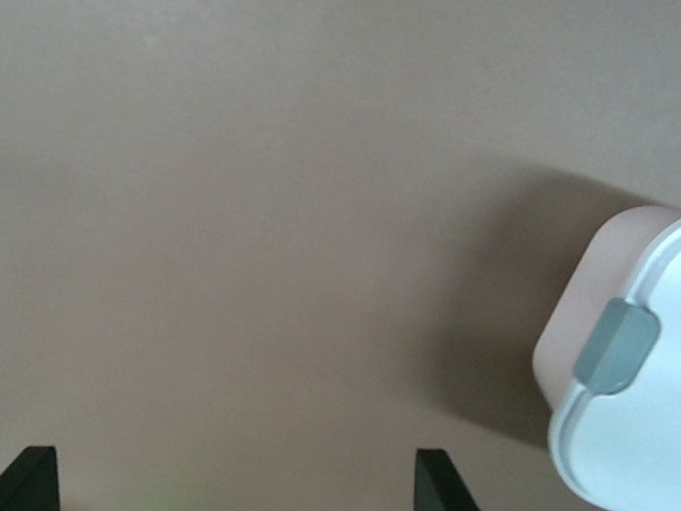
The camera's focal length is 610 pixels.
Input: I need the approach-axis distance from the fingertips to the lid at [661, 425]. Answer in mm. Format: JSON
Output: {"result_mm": 212}
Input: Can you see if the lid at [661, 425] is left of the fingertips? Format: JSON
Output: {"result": false}
